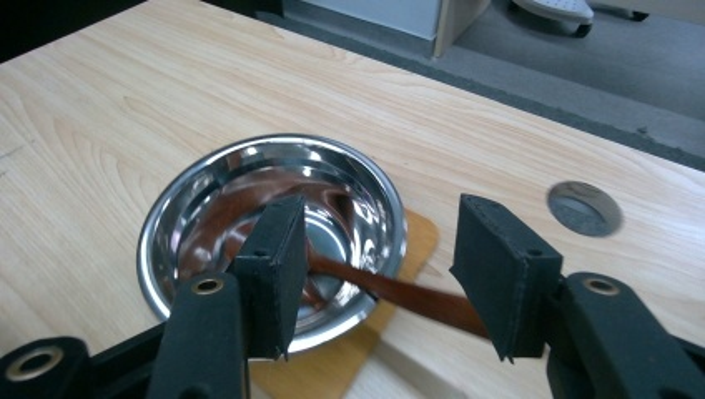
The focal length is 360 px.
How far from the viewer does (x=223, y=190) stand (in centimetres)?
22.1

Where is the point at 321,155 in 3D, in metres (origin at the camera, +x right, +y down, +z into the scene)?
(-0.018, -0.027, 0.225)

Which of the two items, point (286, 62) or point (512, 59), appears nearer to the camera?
point (286, 62)

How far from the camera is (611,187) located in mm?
264

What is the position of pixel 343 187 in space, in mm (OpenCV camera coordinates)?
(-5, -7, 222)

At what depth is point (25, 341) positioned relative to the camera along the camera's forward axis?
7.83 inches

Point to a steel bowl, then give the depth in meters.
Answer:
(335, 235), 0.225 meters

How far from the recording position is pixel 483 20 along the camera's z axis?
65.09 inches

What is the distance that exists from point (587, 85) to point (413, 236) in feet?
4.782

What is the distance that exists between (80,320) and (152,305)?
0.088 metres

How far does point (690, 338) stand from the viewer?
19.6 cm

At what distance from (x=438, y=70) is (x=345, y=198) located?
52.83 inches

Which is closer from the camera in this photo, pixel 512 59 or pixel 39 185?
pixel 39 185

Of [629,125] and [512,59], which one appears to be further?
[512,59]

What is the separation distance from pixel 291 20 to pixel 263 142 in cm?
165.6

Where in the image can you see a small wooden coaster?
(411, 238)

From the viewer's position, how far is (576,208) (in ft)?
0.849

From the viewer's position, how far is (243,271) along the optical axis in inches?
2.81

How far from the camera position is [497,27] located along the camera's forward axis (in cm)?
160.9

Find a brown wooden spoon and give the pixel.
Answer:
(399,293)
